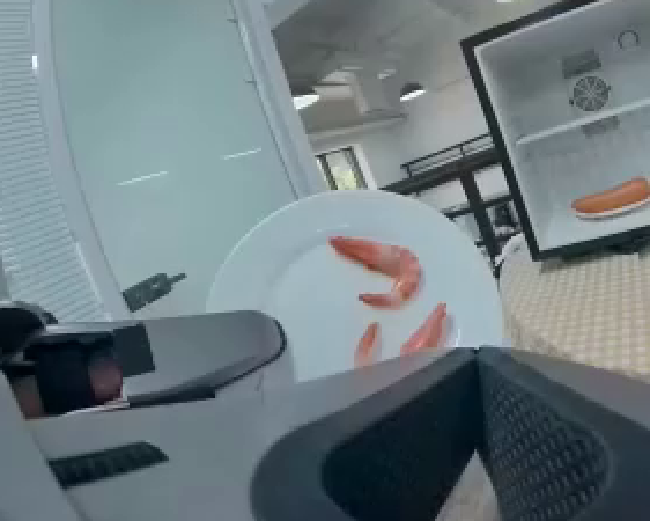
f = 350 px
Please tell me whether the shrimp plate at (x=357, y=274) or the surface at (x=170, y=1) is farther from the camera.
surface at (x=170, y=1)
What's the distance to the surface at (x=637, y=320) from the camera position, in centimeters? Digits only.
35.7
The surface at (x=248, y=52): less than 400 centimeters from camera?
Yes.
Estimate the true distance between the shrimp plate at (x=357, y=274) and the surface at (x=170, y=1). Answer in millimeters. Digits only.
1792
